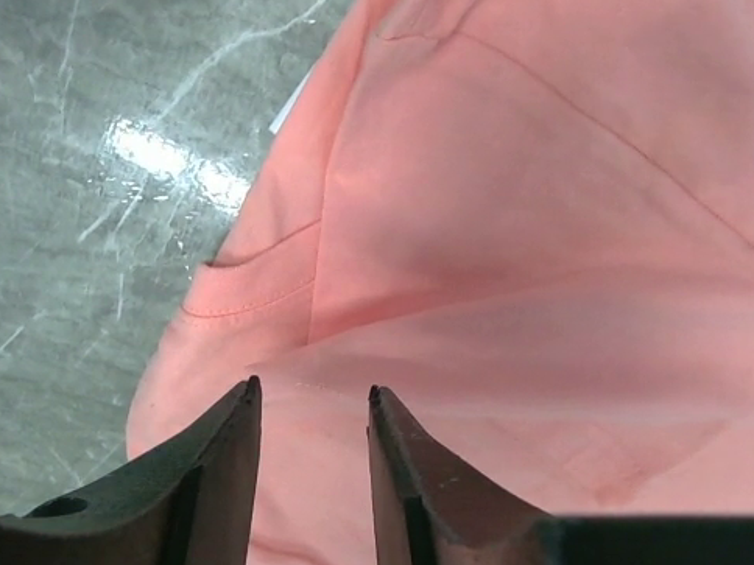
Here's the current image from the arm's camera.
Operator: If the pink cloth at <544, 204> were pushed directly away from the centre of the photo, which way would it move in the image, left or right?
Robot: right
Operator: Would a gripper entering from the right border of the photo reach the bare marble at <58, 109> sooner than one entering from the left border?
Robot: no
